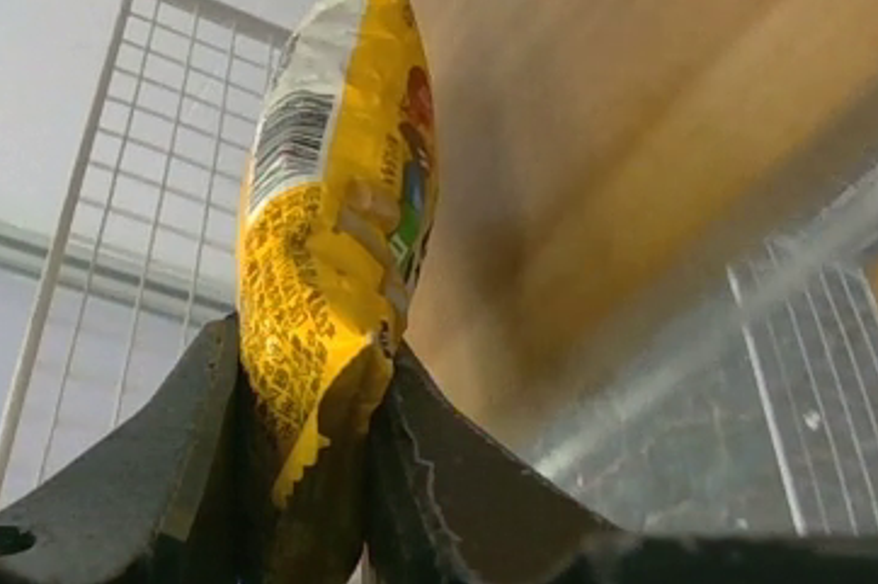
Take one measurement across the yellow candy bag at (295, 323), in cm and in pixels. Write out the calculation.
Actual span ≈ 1.9 cm
Endpoints: (239, 312), (398, 346)
Apparent span = sqrt((398 - 239)^2 + (346 - 312)^2) = 163 px
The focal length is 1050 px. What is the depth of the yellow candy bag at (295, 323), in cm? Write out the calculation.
Depth = focal length * actual span / apparent span = 1050 * 1.9 / 163 = 12.2 cm
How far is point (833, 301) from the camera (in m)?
0.44
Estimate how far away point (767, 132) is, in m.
0.12
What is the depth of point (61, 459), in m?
0.84
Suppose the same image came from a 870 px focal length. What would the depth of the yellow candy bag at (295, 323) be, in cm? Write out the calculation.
Depth = focal length * actual span / apparent span = 870 * 1.9 / 163 = 10.1 cm
